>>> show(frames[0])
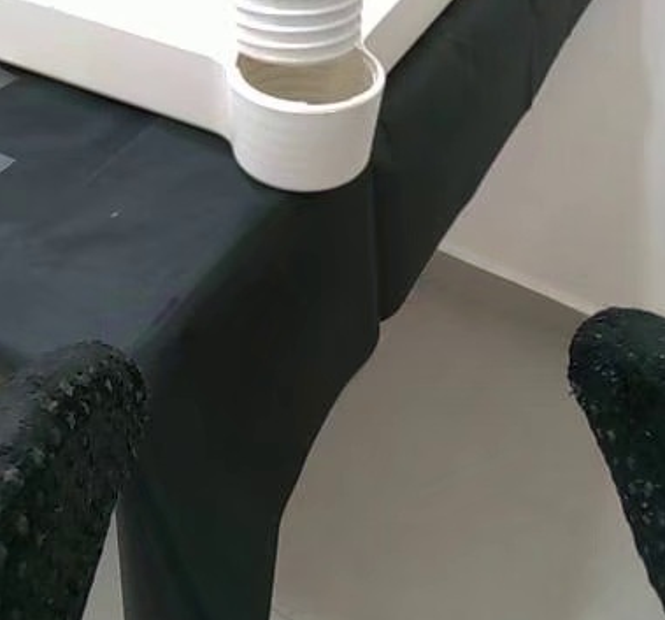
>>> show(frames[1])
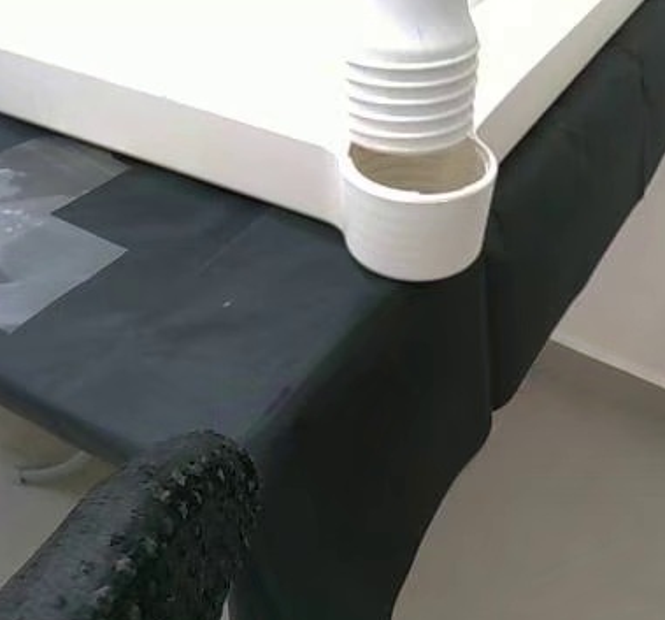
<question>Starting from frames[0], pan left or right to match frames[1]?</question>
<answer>left</answer>
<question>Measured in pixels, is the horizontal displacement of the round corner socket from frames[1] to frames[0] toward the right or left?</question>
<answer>left</answer>
